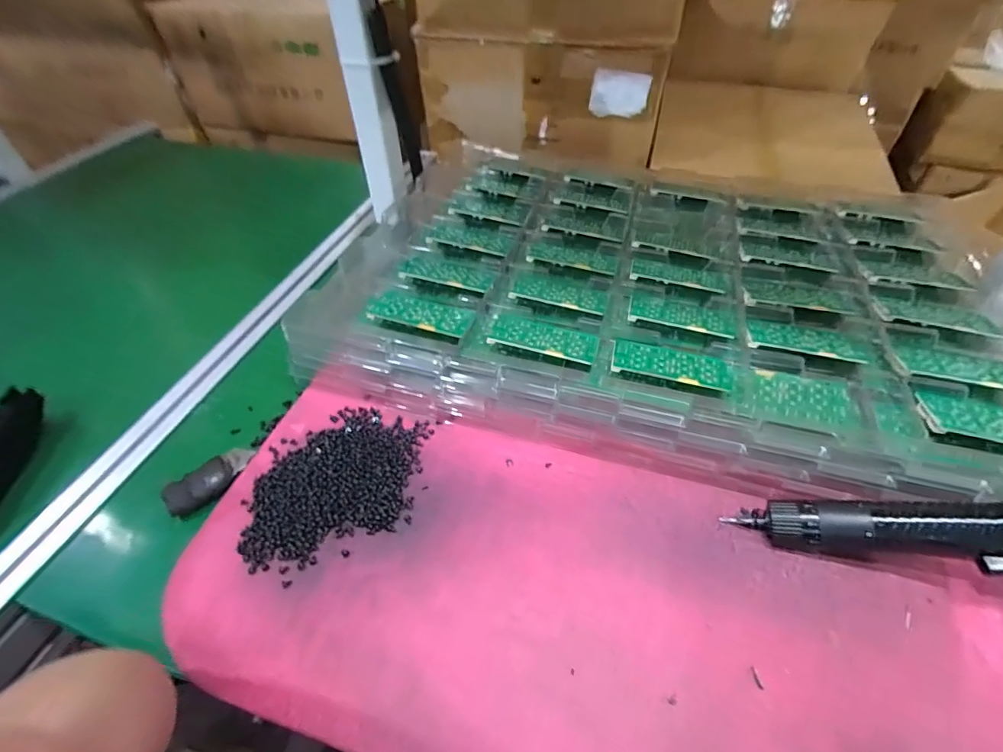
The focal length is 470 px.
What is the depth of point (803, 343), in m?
0.421
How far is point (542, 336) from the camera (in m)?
0.423
